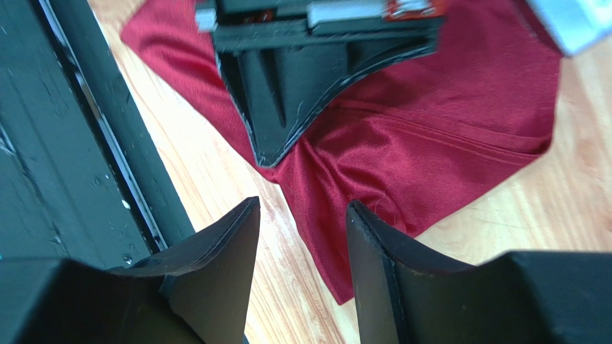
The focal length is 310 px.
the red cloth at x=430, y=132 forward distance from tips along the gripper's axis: 65 mm.
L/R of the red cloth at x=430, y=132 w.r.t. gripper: Right.
